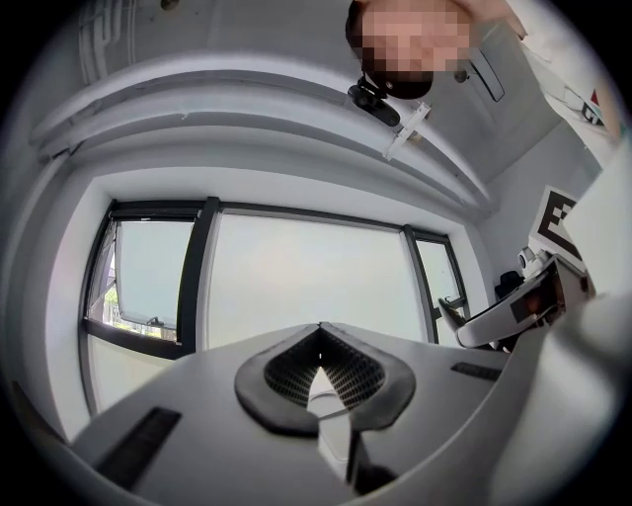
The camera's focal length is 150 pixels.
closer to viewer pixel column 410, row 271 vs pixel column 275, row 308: pixel column 275, row 308
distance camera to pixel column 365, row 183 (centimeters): 93.4
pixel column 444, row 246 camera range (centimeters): 158.5
